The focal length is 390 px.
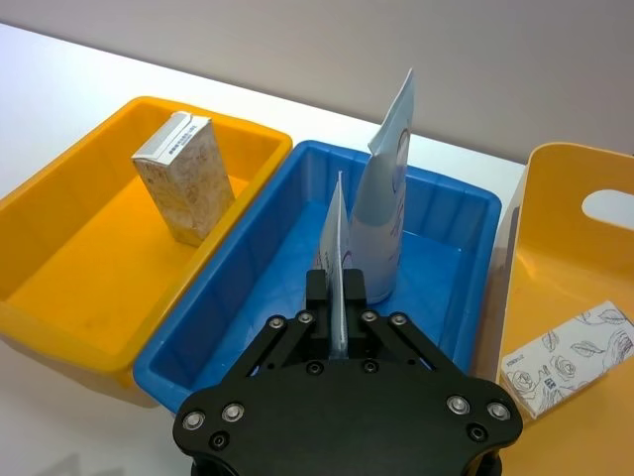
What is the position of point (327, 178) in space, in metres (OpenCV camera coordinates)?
(0.008, -0.051, 0.352)

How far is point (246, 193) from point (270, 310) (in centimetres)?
9.4

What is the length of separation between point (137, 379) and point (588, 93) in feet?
1.360

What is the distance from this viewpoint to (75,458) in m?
0.253

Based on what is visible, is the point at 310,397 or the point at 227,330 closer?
the point at 310,397

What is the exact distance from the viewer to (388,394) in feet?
0.356

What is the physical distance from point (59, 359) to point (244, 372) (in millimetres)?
158

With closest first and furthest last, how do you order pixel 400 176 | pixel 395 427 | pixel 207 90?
pixel 395 427 < pixel 400 176 < pixel 207 90

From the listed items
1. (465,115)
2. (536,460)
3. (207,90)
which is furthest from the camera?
(207,90)

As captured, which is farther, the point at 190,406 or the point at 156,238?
the point at 156,238

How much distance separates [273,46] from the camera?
44.8 cm

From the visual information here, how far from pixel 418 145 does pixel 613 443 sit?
318mm

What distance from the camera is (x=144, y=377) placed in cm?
21.1

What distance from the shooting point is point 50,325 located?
0.776 ft

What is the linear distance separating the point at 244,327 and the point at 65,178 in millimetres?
200

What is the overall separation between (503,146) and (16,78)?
2.085 feet

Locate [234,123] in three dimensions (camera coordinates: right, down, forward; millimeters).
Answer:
(-76, -102, 351)

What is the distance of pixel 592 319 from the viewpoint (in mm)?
245

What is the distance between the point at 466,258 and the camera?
0.313 m

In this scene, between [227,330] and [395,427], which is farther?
[227,330]

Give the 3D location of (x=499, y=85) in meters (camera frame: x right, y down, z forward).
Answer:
(0.173, -0.144, 0.370)

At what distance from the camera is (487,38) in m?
0.343

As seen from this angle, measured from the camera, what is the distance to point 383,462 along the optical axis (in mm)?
91
